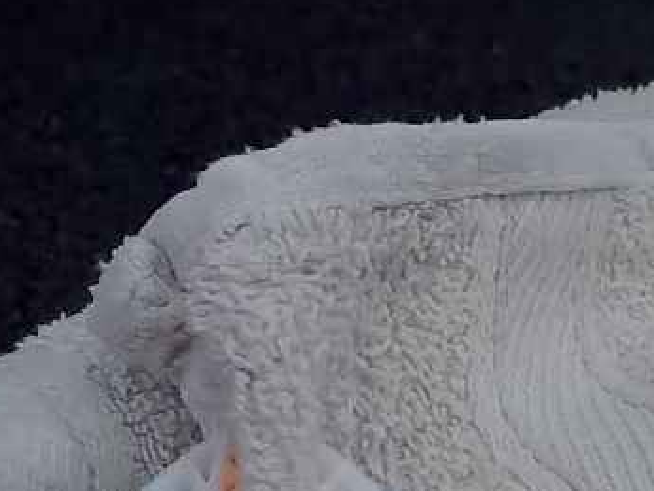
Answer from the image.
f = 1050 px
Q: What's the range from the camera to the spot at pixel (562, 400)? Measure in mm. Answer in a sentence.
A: The range from the camera to the spot at pixel (562, 400) is 139 millimetres.
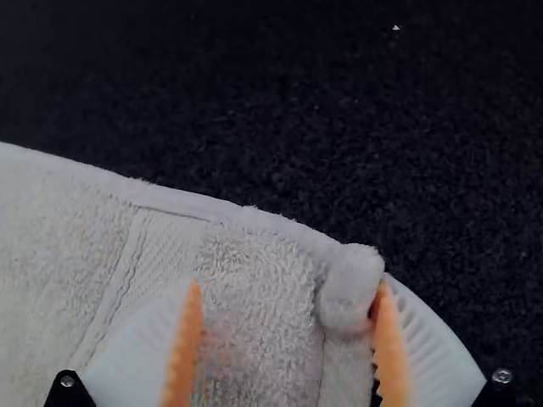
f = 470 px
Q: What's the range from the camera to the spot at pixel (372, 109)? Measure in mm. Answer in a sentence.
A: The range from the camera to the spot at pixel (372, 109) is 140 millimetres.
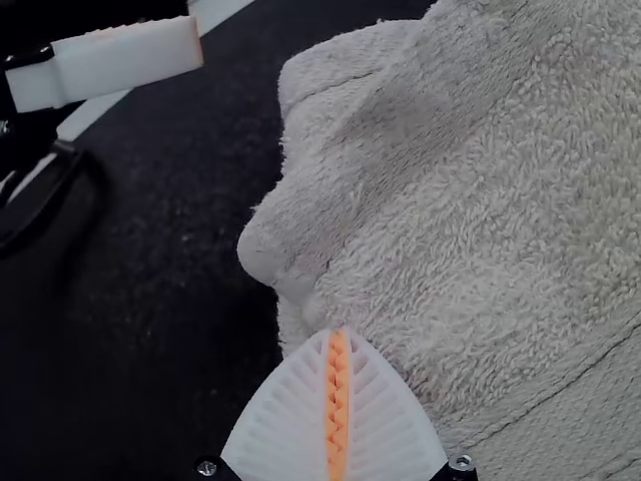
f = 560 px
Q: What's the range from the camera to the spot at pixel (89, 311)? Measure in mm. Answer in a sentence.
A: The range from the camera to the spot at pixel (89, 311) is 227 millimetres.
